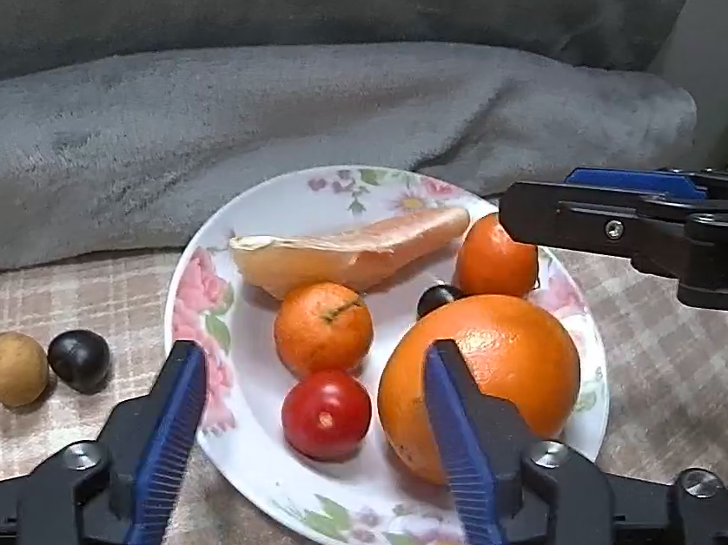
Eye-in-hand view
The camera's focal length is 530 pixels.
What's the minimum gripper opening that fits around the red tomato located at (327, 412)? Reply in plain English.
Probably around 30 millimeters.
What's the 3D distance the floral plate located at (361, 506) to the red tomato located at (327, 412)? Reply in plain English.
Estimated: 34 millimeters.
